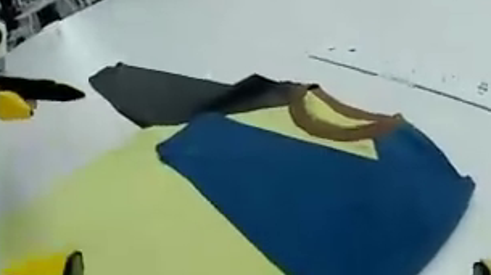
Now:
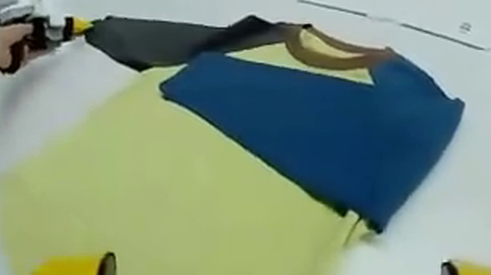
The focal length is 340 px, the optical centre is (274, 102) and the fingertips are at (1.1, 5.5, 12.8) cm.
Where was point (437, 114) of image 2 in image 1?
[443, 196]
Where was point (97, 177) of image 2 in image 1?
[86, 238]
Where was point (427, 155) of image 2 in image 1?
[428, 243]
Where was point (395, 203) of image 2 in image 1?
out of view
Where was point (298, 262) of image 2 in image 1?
out of view
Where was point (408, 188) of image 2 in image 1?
out of view
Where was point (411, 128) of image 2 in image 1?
[414, 211]
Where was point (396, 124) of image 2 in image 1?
[397, 206]
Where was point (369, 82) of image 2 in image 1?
[373, 157]
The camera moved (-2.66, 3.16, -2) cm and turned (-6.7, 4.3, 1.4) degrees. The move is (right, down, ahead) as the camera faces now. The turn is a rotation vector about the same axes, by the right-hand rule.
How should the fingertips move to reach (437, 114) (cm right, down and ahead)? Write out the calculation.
Same point in image 1: (443, 196)
Lens distortion: too large to triangulate
Depth by eye ≈ 27.6 cm
Right of the camera ≈ 14.4 cm
Down from the camera ≈ 1.1 cm
From the fingertips = (right, down, depth) - fingertips = (14.4, 1.1, 27.6) - (1.1, 5.5, 12.8) = (13.3, -4.4, 14.8) cm
Between the fingers? no
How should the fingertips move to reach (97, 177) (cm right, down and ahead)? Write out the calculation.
Same point in image 1: (86, 238)
Lens distortion: too large to triangulate
Depth by eye ≈ 29.8 cm
Right of the camera ≈ -17.6 cm
Down from the camera ≈ 7.5 cm
From the fingertips = (right, down, depth) - fingertips = (-17.6, 7.5, 29.8) - (1.1, 5.5, 12.8) = (-18.7, 2.0, 17.0) cm
Between the fingers? no
